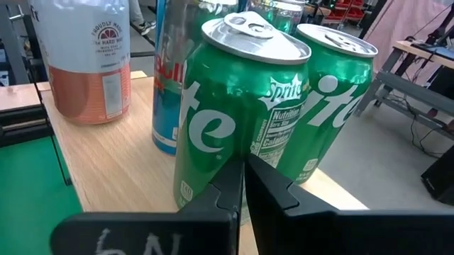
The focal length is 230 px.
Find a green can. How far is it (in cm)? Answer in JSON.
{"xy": [245, 92], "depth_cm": 9.8}
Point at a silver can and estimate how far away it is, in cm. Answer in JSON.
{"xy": [281, 11], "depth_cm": 17.2}
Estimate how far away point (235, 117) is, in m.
0.103
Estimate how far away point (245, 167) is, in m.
0.093
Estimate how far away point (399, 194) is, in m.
1.643
